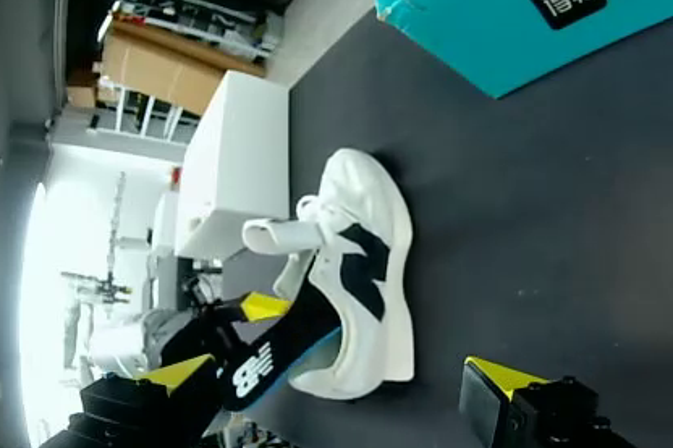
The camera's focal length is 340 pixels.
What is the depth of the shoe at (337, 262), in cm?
35.9
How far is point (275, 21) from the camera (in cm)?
297.9
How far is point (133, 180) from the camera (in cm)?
432.7
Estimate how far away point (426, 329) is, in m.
0.340
